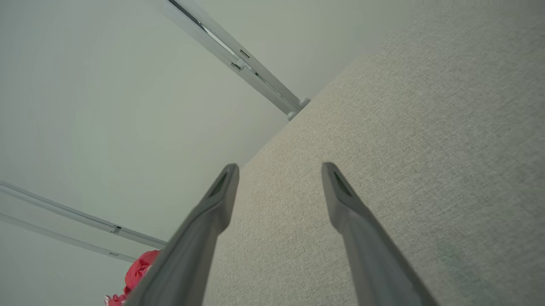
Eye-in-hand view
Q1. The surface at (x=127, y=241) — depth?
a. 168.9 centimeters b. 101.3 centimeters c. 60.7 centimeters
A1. b

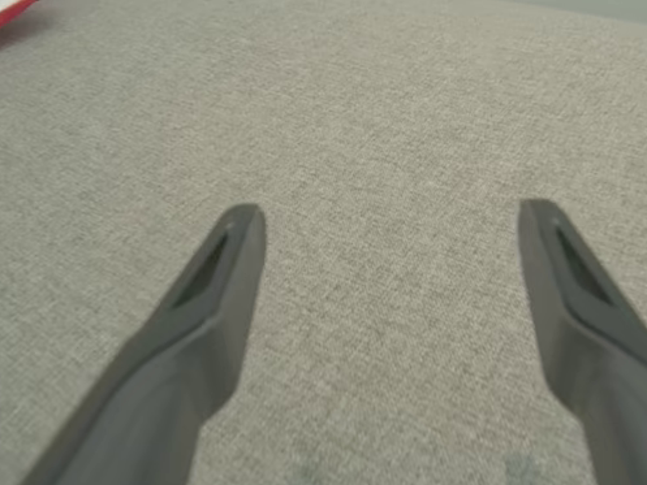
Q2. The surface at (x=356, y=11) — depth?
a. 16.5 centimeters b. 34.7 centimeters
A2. b

